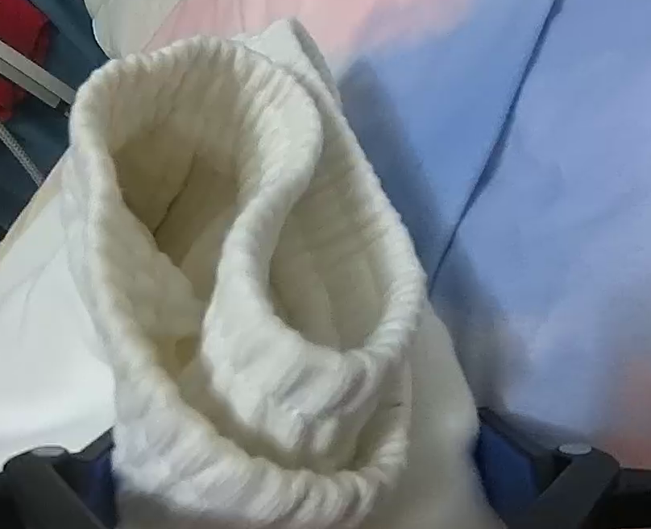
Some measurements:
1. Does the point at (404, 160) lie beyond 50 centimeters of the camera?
No
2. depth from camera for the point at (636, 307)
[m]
Roughly 0.140 meters from the viewpoint.
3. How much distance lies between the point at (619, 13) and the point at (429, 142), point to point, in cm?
Around 8.3 centimeters.
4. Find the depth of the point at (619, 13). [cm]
Maybe 17.3 centimeters.
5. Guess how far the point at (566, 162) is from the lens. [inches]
6.7 inches.
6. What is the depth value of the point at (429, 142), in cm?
Somewhere near 20.3 centimeters.
